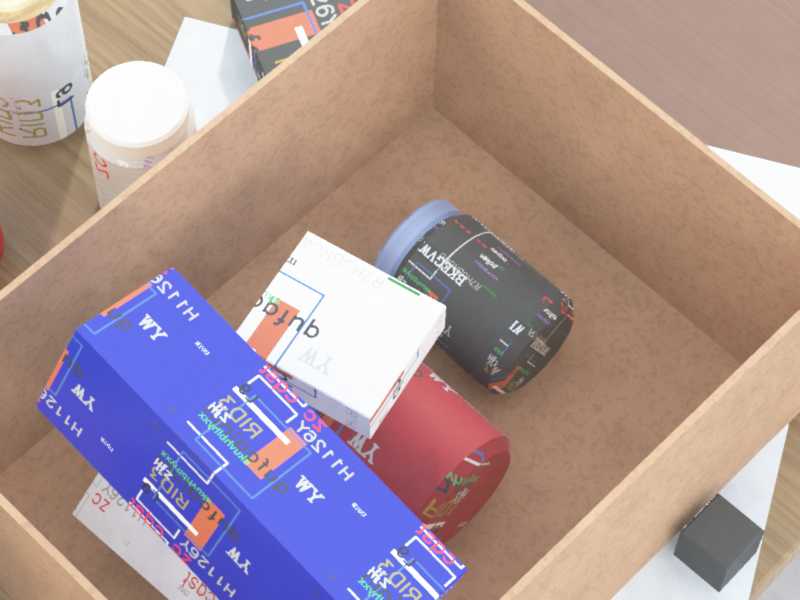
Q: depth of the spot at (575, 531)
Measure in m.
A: 1.13
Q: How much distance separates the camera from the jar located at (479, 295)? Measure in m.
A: 1.30
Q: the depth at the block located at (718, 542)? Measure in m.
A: 1.27
